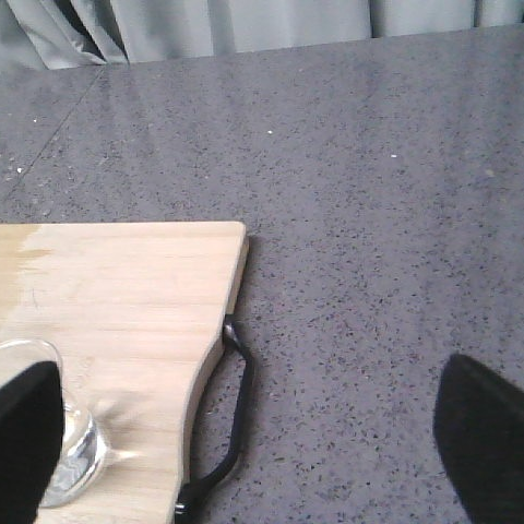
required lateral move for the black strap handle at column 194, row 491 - left
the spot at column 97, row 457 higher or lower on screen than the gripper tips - lower
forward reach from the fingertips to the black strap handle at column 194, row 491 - 0.081m
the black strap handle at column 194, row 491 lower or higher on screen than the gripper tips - lower
